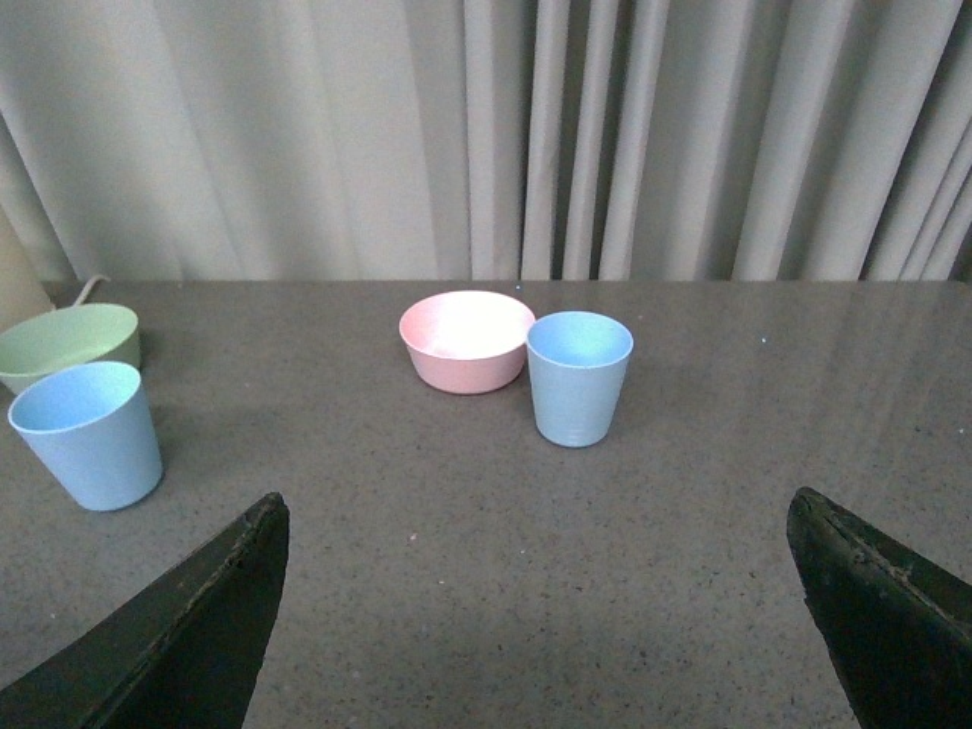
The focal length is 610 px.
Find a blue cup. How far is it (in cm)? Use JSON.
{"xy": [96, 459], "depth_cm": 38.3}
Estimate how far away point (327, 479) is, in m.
0.44
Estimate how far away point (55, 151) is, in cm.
65.7
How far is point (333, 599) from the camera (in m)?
0.35
